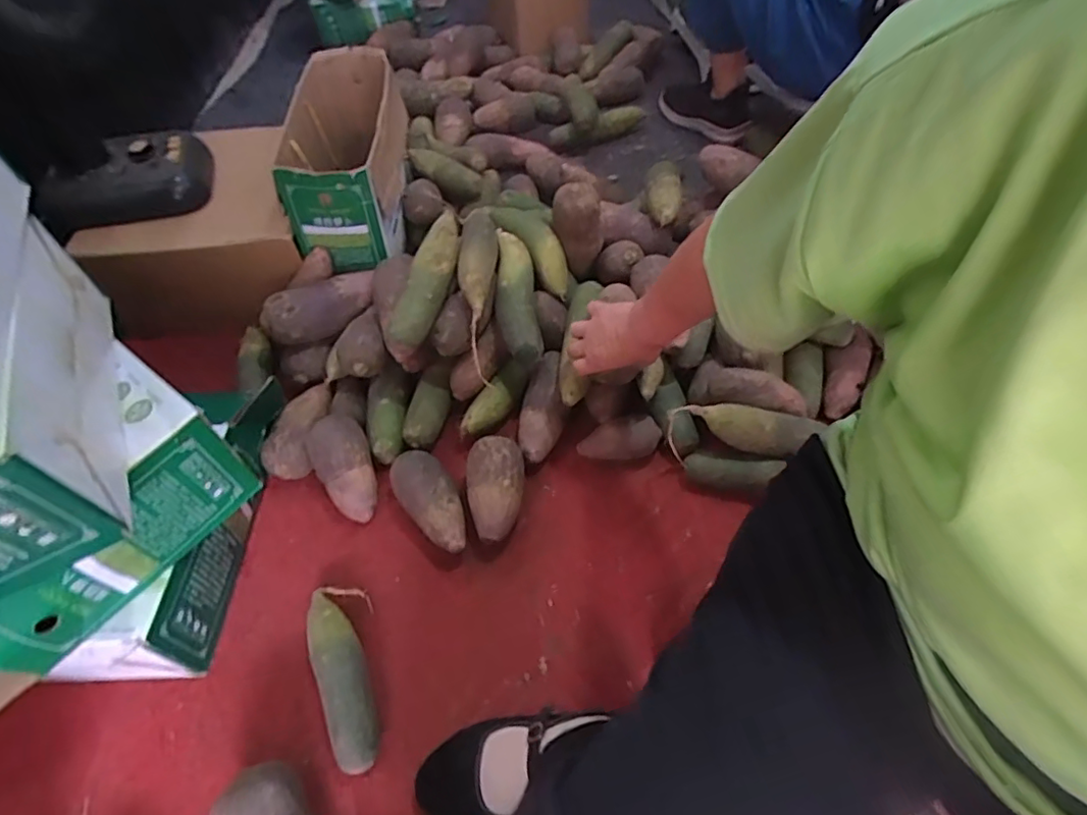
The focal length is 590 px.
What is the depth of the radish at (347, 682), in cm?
66.0
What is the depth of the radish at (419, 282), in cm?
79.3
